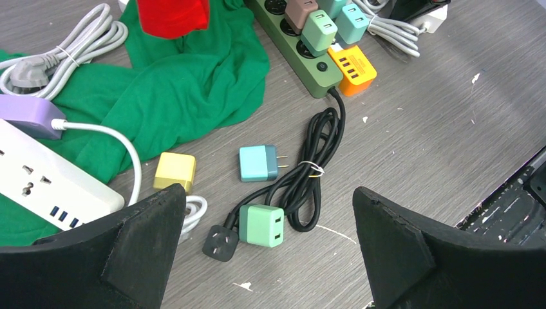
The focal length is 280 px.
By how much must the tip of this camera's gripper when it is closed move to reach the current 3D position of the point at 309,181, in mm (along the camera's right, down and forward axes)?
(47, 12, 191)

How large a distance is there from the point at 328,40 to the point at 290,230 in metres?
0.253

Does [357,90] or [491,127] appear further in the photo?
[491,127]

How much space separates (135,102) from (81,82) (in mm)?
95

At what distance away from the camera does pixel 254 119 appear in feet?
1.262

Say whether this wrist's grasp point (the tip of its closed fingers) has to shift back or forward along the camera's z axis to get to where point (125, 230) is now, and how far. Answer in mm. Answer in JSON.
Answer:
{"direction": "back", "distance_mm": 61}

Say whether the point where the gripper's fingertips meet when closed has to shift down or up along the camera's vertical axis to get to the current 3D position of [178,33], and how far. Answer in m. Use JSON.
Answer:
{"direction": "up", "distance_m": 0.139}

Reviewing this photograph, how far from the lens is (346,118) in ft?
1.335

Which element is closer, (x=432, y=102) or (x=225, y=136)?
(x=225, y=136)

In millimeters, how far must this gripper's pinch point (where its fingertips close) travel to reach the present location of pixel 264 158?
190

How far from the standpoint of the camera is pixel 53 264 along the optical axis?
5.9 centimetres

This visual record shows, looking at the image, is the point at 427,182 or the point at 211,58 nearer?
the point at 211,58

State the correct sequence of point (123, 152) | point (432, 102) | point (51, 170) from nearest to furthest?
point (51, 170), point (123, 152), point (432, 102)

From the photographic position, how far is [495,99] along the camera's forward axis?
46.2 centimetres

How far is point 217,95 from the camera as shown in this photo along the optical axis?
0.339m

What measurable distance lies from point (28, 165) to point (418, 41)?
1.885ft

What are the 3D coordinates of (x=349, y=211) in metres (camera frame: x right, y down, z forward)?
(0.099, 0.072, 0.361)

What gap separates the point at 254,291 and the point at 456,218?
28.9 cm

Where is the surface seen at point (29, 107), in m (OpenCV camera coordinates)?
(-0.262, -0.052, 0.296)

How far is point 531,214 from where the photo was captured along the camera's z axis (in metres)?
0.396

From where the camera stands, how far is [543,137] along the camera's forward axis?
0.449m

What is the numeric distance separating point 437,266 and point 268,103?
13.54 inches

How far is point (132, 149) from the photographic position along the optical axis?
29.8 centimetres

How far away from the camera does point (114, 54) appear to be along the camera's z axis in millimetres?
389

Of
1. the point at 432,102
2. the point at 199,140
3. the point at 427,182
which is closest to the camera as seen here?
the point at 199,140

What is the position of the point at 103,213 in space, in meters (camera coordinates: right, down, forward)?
(-0.170, 0.057, 0.277)

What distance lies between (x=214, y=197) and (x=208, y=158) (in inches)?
2.03
